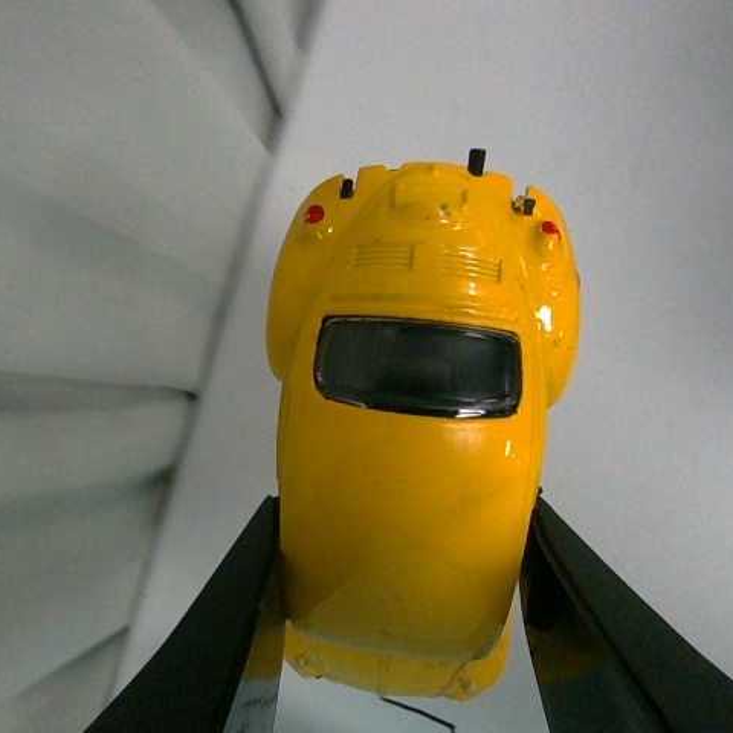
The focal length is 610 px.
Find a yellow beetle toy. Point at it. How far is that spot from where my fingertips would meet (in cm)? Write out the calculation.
Where the fingertips would meet: pixel (387, 503), depth: about 10.2 cm
Yellow beetle toy: pixel (419, 414), depth: about 7.8 cm
Forward = object depth - fingertip depth = 7.8 - 10.2 = -2.4 cm
Right of the fingertips: about 0.2 cm
Down from the fingertips: about -1.6 cm
Total distance = sqrt(forward^2 + right^2 + down^2) = sqrt((-2.4)^2 + 0.2^2 + (-1.6)^2) = 2.9 cm
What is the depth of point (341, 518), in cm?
8.1
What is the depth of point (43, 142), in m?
0.155
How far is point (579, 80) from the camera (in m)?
0.272
